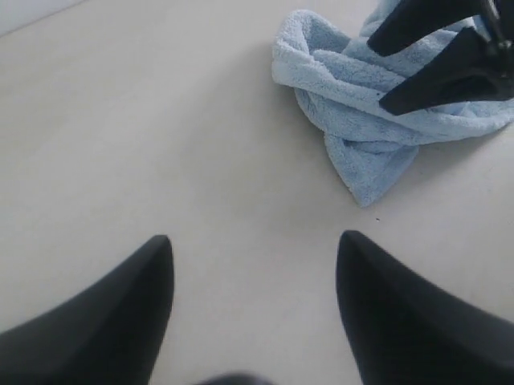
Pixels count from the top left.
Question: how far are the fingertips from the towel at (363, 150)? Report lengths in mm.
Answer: About 257 mm from the towel at (363, 150).

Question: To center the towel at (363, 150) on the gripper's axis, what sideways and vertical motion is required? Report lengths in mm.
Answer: Shift 95 mm right and 32 mm down.

